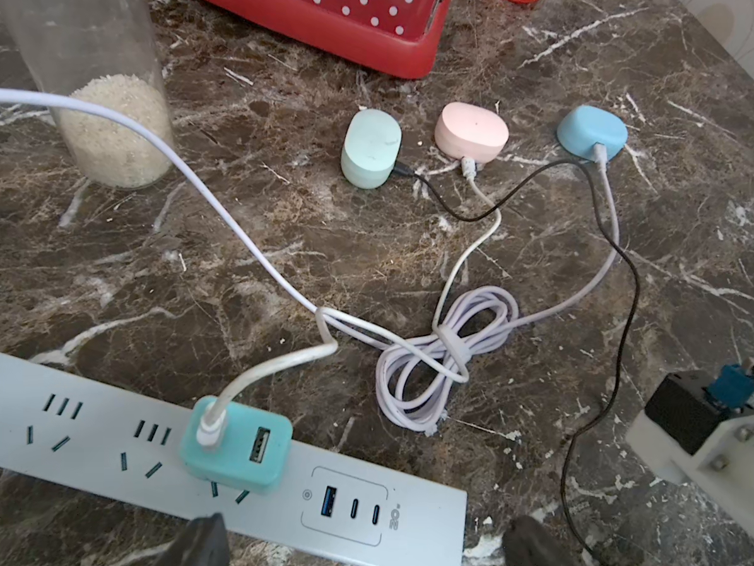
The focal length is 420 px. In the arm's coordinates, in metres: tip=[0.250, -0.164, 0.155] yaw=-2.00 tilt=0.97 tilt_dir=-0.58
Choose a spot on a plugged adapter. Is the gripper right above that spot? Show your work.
Plugged adapter: pixel (235, 450)
Going straight down, the gripper lands at: (305, 540)
Offset right in the picture ≈ -0.034 m
Offset up in the picture ≈ 0.028 m
Picture right, in the arm's axes = (cos(yaw), sin(yaw)) = (cos(-2.00), sin(-2.00)) = (-0.416, -0.909)
Picture up, in the arm's axes = (-sin(yaw), cos(yaw)) = (0.909, -0.416)
Move = offset right · picture right + offset up · picture up = -0.034 · (-0.416, -0.909) + 0.028 · (0.909, -0.416) = (0.040, 0.019) m
Goal = tip + move = (0.250, -0.164) + (0.040, 0.019) = (0.290, -0.145) m
Length of the move = √(0.040² + 0.019²) = 0.044 m
Lined up (within 0.02 m)? 0.044 ≥ 0.02, so no
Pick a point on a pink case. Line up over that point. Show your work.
Pink case: pixel (472, 128)
Going straight down, the gripper lands at: (305, 540)
Offset right in the picture ≈ 0.118 m
Offset up in the picture ≈ 0.276 m
Picture right, in the arm's axes = (cos(yaw), sin(yaw)) = (cos(-2.00), sin(-2.00)) = (-0.416, -0.909)
Picture up, in the arm's axes = (-sin(yaw), cos(yaw)) = (0.909, -0.416)
Move = offset right · picture right + offset up · picture up = 0.118 · (-0.416, -0.909) + 0.276 · (0.909, -0.416) = (0.202, -0.222) m
Goal = tip + move = (0.250, -0.164) + (0.202, -0.222) = (0.452, -0.386) m
Length of the move = √(0.202² + (-0.222)²) = 0.300 m
Lined up already (within 0.02 m)? 0.300 ≥ 0.02, so no
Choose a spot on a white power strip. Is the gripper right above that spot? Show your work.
White power strip: pixel (421, 539)
Going straight down, the gripper lands at: (305, 540)
Offset right in the picture ≈ 0.056 m
Offset up in the picture ≈ 0.000 m
Picture right, in the arm's axes = (cos(yaw), sin(yaw)) = (cos(-2.00), sin(-2.00)) = (-0.416, -0.909)
Picture up, in the arm's axes = (-sin(yaw), cos(yaw)) = (0.909, -0.416)
Move = offset right · picture right + offset up · picture up = 0.056 · (-0.416, -0.909) + 0.000 · (0.909, -0.416) = (-0.023, -0.051) m
Goal = tip + move = (0.250, -0.164) + (-0.023, -0.051) = (0.227, -0.215) m
Length of the move = √((-0.023)² + (-0.051)²) = 0.056 m
Lined up (within 0.02 m)? 0.056 ≥ 0.02, so no
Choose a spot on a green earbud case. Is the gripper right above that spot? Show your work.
Green earbud case: pixel (371, 147)
Going straight down, the gripper lands at: (305, 540)
Offset right in the picture ≈ 0.033 m
Offset up in the picture ≈ 0.236 m
Picture right, in the arm's axes = (cos(yaw), sin(yaw)) = (cos(-2.00), sin(-2.00)) = (-0.416, -0.909)
Picture up, in the arm's axes = (-sin(yaw), cos(yaw)) = (0.909, -0.416)
Move = offset right · picture right + offset up · picture up = 0.033 · (-0.416, -0.909) + 0.236 · (0.909, -0.416) = (0.201, -0.128) m
Goal = tip + move = (0.250, -0.164) + (0.201, -0.128) = (0.451, -0.292) m
Length of the move = √(0.201² + (-0.128)²) = 0.238 m
Lined up (within 0.02 m)? 0.238 ≥ 0.02, so no
